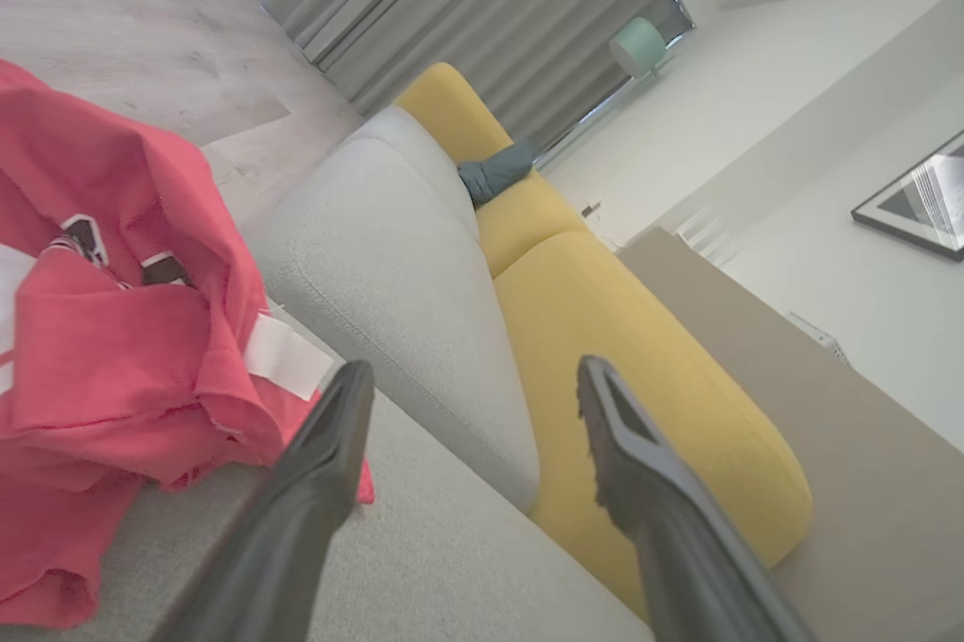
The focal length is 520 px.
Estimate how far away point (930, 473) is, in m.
0.805
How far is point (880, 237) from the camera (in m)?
1.547
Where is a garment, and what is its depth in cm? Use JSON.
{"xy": [59, 348], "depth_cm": 15.8}
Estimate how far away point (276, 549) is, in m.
0.065
